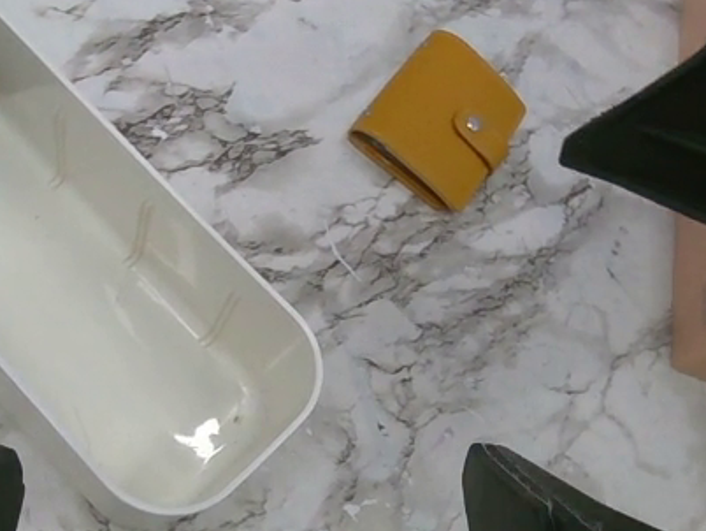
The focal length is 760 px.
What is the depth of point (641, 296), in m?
0.47
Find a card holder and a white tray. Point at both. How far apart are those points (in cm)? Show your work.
Card holder: at (438, 123), depth ≈ 44.5 cm
White tray: at (123, 331), depth ≈ 36.7 cm
Difference in the image plane ≈ 20.9 cm
Depth difference = 44.5 - 36.7 = 7.8 cm
Distance = sqrt(difference in the image plane^2 + depth difference^2) = sqrt(20.9^2 + 7.8^2) = 22.3 cm
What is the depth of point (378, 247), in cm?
42.6
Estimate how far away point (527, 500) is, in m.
0.11
